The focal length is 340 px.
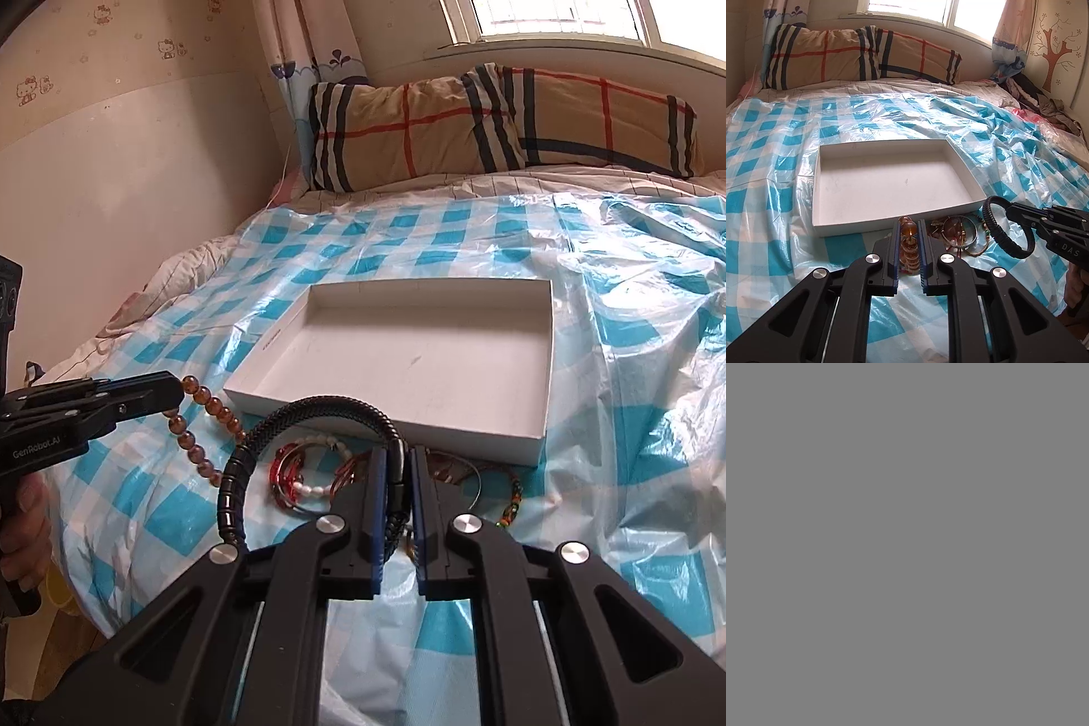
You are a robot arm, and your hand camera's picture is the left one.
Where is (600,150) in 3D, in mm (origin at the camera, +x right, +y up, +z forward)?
(592, 565, 604)

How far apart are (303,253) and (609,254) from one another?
0.555m

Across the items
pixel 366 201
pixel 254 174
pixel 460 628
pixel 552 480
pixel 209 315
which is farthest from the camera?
pixel 254 174

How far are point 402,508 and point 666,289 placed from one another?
14.28 inches

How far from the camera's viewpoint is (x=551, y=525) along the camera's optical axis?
0.533ft

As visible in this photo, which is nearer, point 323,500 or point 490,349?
point 323,500

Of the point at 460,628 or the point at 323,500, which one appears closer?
the point at 460,628

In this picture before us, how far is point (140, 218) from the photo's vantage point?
76.3 centimetres

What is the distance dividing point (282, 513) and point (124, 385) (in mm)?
142

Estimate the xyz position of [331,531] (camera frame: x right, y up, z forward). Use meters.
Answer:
(-0.008, -0.038, 0.071)

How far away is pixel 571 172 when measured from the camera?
0.608 metres

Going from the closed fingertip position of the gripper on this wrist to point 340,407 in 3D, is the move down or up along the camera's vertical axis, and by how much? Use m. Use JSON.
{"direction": "up", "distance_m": 0.023}

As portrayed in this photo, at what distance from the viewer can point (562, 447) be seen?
0.637ft

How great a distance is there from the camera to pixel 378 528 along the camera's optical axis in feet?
0.246

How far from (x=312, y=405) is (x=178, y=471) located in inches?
8.15

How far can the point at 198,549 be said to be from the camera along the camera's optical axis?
0.199m

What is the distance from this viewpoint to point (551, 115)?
63.4 centimetres

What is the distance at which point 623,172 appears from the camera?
0.513 m

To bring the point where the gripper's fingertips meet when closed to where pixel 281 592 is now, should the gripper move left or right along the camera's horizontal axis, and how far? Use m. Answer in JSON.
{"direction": "left", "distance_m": 0.031}

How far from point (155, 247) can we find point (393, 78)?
2.996 ft

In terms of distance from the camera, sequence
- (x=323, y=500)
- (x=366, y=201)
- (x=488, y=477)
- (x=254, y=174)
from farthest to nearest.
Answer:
(x=254, y=174) > (x=366, y=201) > (x=323, y=500) > (x=488, y=477)

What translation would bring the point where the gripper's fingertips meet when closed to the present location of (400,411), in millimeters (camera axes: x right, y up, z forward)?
(16, 2, 150)

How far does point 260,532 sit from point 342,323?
25.4cm

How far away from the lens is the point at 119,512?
25.3cm

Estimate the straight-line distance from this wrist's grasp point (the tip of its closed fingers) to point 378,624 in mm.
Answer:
96

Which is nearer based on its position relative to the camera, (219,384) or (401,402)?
(401,402)

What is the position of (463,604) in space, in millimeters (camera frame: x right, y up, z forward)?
(48, -124, 139)
